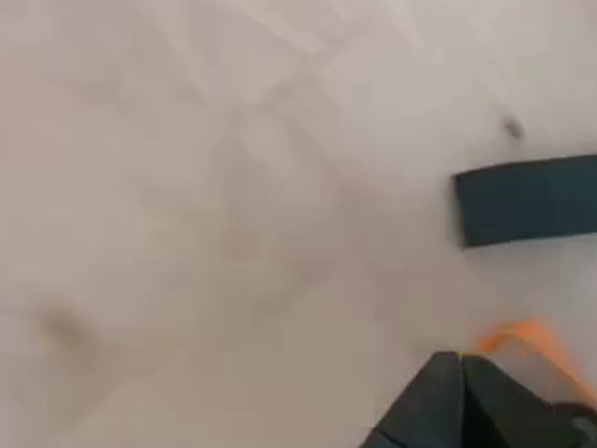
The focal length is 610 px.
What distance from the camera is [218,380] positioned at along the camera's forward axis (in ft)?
0.556

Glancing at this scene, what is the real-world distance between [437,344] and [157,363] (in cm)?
7.6

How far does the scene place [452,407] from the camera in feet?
0.256

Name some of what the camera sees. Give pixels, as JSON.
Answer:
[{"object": "orange rubber band", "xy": [528, 348]}, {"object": "flat black band", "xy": [560, 197]}]

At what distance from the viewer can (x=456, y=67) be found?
0.532 ft

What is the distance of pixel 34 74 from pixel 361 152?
3.38 inches

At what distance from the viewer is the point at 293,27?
167mm

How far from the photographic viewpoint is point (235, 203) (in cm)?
16.9

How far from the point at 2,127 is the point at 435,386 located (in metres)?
0.139

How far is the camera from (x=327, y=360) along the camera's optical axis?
0.166 meters

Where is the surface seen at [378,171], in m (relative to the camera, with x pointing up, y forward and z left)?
(0.014, 0.164, -0.022)

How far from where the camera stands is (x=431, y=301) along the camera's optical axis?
163 mm

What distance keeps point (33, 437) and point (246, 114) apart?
0.104 metres

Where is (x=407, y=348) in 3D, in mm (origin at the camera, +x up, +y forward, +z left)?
(-34, 164, -30)

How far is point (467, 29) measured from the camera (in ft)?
0.531
